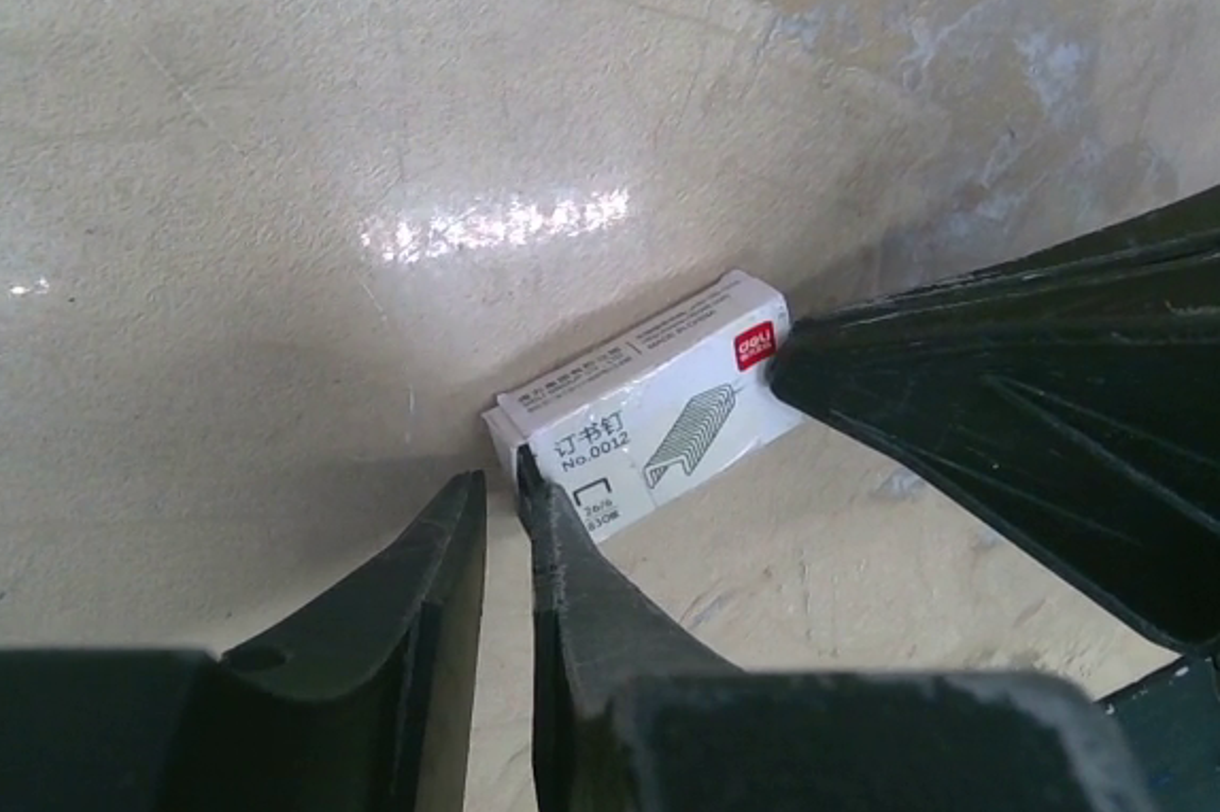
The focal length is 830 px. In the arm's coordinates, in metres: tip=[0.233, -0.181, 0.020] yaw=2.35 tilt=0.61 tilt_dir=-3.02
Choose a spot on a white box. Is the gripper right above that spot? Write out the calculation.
White box: pixel (636, 421)
Going straight down, the gripper lands at: (499, 486)
Gap right in the picture ≈ 0.023 m
Gap up in the picture ≈ 0.012 m
Picture right, in the arm's axes = (cos(yaw), sin(yaw)) = (cos(2.35), sin(2.35)) = (-0.703, 0.711)
Picture up, in the arm's axes = (-sin(yaw), cos(yaw)) = (-0.711, -0.703)
Move = gap right * picture right + gap up * picture up = 0.023 * (-0.703, 0.711) + 0.012 * (-0.711, -0.703) = (-0.025, 0.008) m
Goal = tip + move = (0.233, -0.181) + (-0.025, 0.008) = (0.208, -0.173) m
Distance to move = sqrt((-0.025)^2 + 0.008^2) = 0.026 m
Lined up (within 0.02 m)? 0.026 >= 0.02, so no
